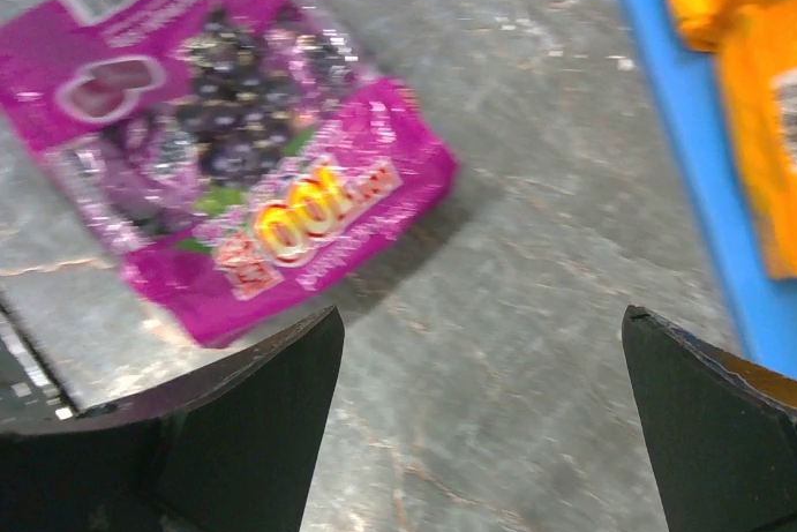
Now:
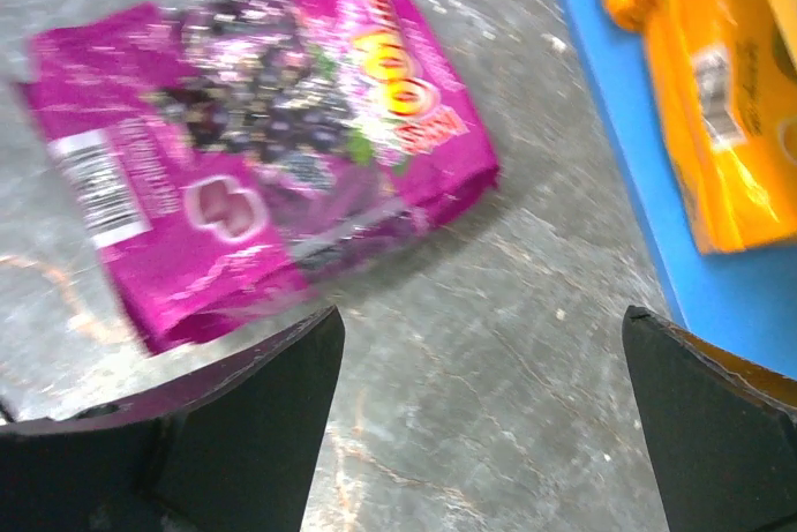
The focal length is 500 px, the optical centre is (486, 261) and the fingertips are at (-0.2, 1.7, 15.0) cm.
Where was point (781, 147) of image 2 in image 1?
out of view
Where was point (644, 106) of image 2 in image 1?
[715, 127]
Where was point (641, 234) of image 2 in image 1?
[708, 257]
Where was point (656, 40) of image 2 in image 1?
[733, 61]
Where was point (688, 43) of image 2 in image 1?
[768, 65]
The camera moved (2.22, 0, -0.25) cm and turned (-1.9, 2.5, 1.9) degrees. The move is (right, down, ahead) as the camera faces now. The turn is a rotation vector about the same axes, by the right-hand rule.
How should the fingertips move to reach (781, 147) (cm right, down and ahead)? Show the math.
In image 1: out of view, so can't triangulate
Estimated depth ≈ 22.5 cm
Right of the camera = (x - centre x) × depth / focal length = (781 - 486) × 22.5 / 500 = 13.3 cm
Down from the camera = (y - centre y) × depth / focal length = (147 - 261) × 22.5 / 500 = -5.1 cm
From the fingertips = (right, down, depth) - fingertips = (13.3, -5.1, 22.5) - (-0.2, 1.7, 15.0) = (13.5, -6.8, 7.5) cm
Is that point where the fingertips would close? no
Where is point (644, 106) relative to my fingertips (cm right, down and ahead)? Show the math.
In image 1: (715, 127)
Lens distortion: small
Corrected for the turn = (715, 127) rotated by (1.9, -2.5, -1.9) degrees = (686, 105)
Parallax in x = 686 - 644 = 42 px
Pixels from centre = 686 - 486 = 200 px
Depth = (focal length × move right - pixels from centre × move ahead) / parallax = (500 × 2.22 - 200 × (-0.25)) / 42 = (1110 - (-50)) / 42 = 1160 / 42 = 27.6 cm
Right of the camera = (x - centre x) × depth / focal length = (644 - 486) × 27.6 / 500 = 8.7 cm
Down from the camera = (y - centre y) × depth / focal length = (106 - 261) × 27.6 / 500 = -8.6 cm
From the fingertips = (right, down, depth) - fingertips = (8.7, -8.6, 27.6) - (-0.2, 1.7, 15.0) = (8.9, -10.3, 12.6) cm
Is that point where the fingertips would close? no
